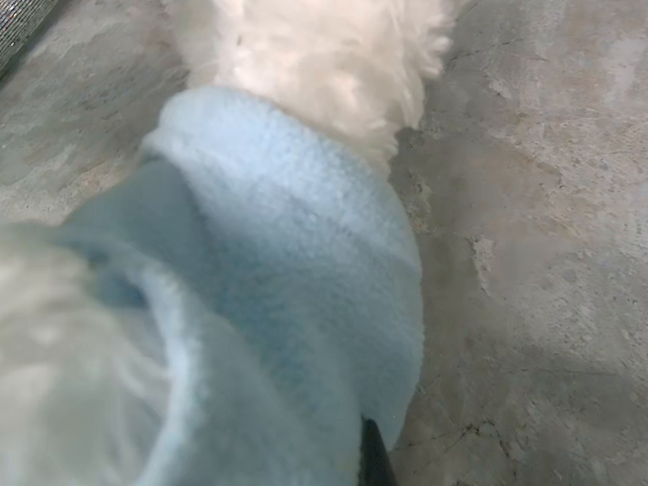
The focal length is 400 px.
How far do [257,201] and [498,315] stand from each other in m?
0.110

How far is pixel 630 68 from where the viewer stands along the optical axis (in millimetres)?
181

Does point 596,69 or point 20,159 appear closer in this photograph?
point 596,69

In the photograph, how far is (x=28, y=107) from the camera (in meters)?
0.340

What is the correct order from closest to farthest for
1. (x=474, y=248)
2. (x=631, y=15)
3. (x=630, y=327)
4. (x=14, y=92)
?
(x=630, y=327) → (x=474, y=248) → (x=631, y=15) → (x=14, y=92)

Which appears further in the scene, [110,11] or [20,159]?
[110,11]

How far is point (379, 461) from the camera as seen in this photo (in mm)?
81

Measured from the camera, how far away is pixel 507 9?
0.222m

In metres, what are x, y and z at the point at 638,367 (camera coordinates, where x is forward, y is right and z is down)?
(0.133, 0.107, 0.039)

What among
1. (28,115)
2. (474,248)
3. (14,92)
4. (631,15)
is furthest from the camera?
(14,92)

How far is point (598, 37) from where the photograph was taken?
0.194m

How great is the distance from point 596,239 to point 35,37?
19.43 inches

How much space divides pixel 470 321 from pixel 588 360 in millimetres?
41

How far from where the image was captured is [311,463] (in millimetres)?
65

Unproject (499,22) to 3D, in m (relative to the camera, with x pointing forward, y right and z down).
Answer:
(0.220, 0.102, -0.120)

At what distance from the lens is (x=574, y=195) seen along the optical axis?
0.164m

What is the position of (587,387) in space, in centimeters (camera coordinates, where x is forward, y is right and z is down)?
(13.6, 9.0, 4.6)

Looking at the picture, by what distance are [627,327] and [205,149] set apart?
0.150m

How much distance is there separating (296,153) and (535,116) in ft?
0.490

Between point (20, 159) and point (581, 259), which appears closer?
point (581, 259)

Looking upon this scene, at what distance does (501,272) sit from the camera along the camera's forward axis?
0.161m

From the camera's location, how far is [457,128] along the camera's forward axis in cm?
19.7

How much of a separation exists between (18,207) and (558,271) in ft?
1.064
